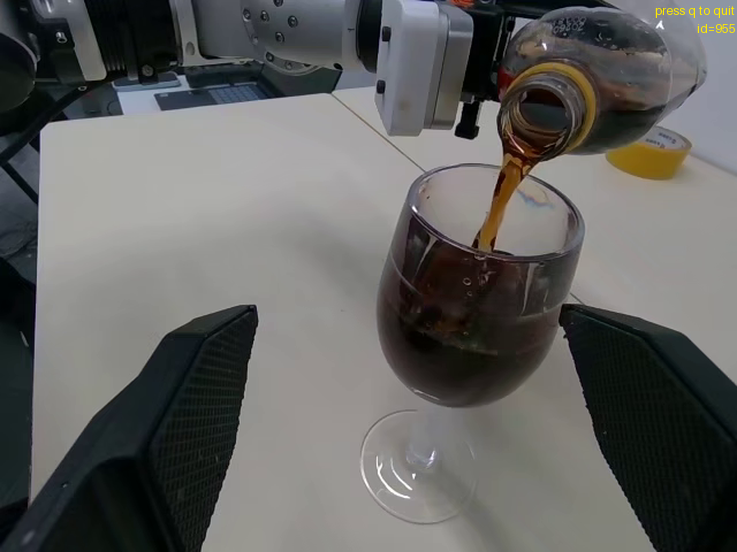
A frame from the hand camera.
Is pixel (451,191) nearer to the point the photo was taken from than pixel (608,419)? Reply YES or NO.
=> NO
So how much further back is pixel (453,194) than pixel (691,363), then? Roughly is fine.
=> 10 cm
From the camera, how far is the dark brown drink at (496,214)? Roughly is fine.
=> 16 cm
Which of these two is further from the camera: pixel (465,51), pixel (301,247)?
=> pixel (301,247)
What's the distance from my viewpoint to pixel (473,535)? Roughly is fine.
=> 23 cm
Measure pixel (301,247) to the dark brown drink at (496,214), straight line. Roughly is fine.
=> 26 cm
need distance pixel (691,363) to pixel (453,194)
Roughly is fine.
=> 11 cm
